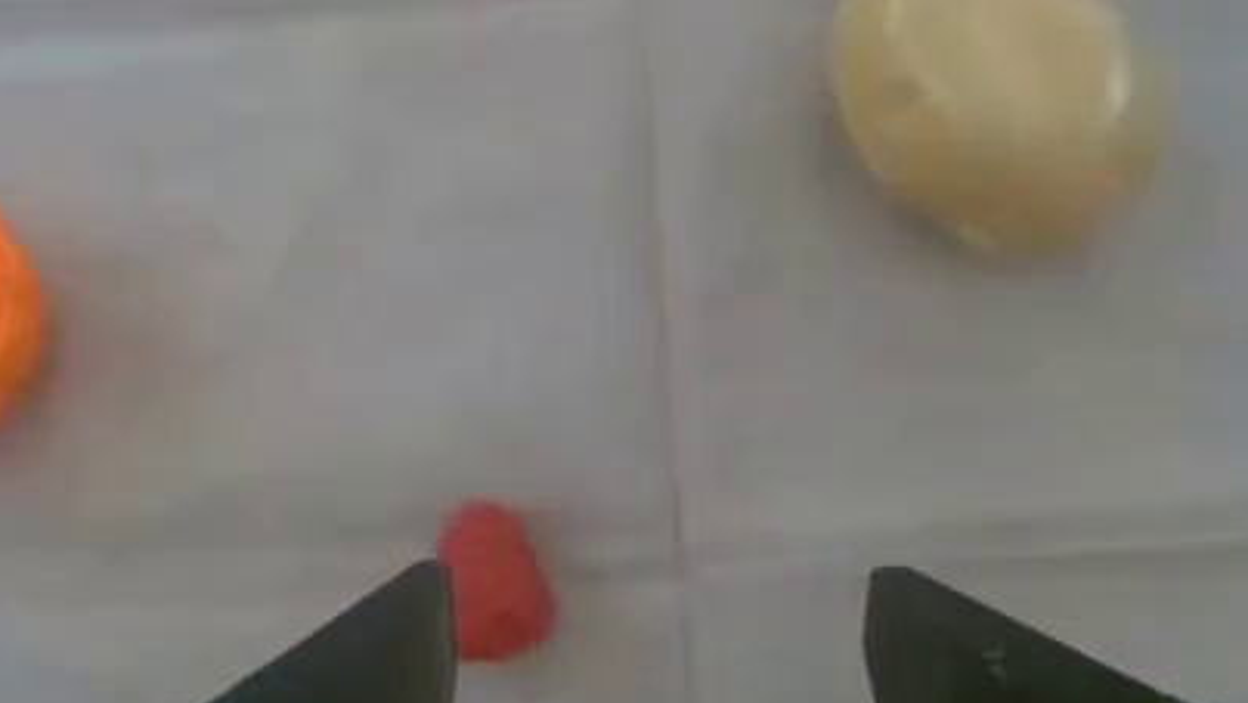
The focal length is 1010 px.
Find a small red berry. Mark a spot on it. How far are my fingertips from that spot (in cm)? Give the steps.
Where the fingertips would meet: at (679, 620), depth ≈ 10.9 cm
Small red berry: at (497, 580), depth ≈ 16.6 cm
Ahead = object depth − fingertip depth = 16.6 − 10.9 = 5.7 cm
Right of the fingertips ≈ -2.4 cm
Down from the fingertips ≈ 0.3 cm
Total distance = √(ahead² + right² + down²) = √(5.7² + (-2.4)² + 0.3²) = 6.2 cm
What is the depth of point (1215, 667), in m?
0.165
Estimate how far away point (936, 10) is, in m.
0.164
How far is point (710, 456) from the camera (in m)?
0.179
